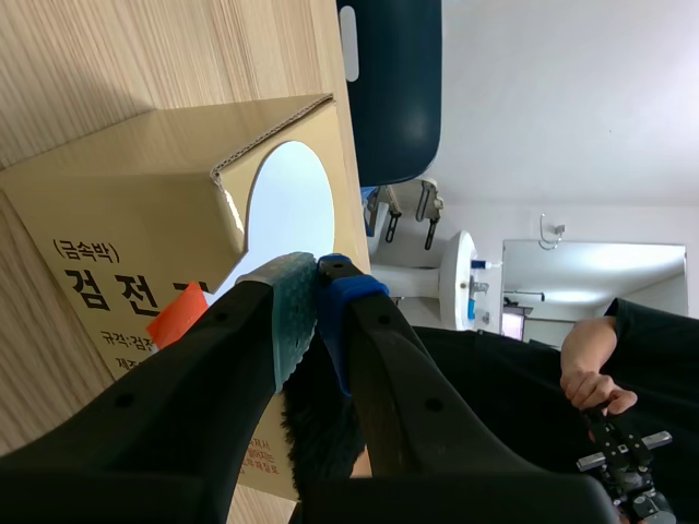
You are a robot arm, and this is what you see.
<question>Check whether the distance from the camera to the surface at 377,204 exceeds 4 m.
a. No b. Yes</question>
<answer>a.</answer>
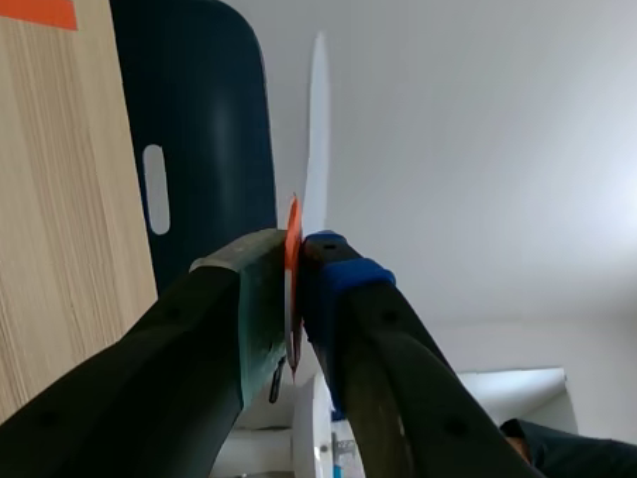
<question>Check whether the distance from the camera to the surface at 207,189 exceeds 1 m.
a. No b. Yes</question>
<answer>a.</answer>
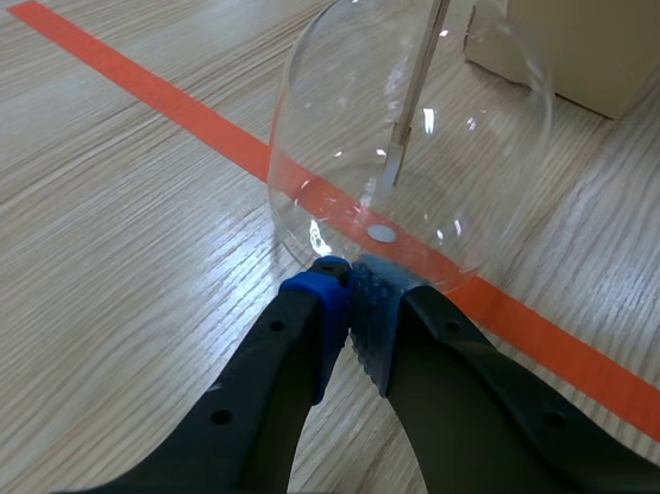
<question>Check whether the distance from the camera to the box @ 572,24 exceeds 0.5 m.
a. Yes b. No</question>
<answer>b.</answer>
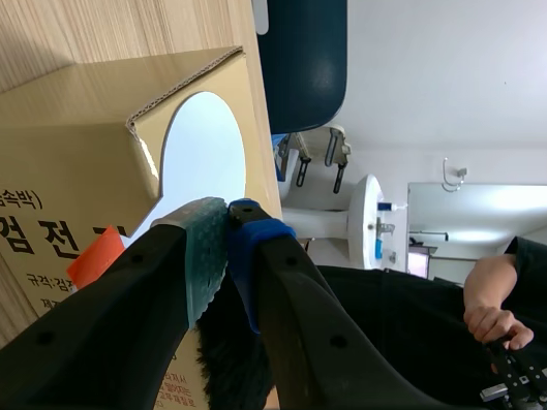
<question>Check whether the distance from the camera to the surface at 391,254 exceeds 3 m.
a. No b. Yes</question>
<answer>a.</answer>
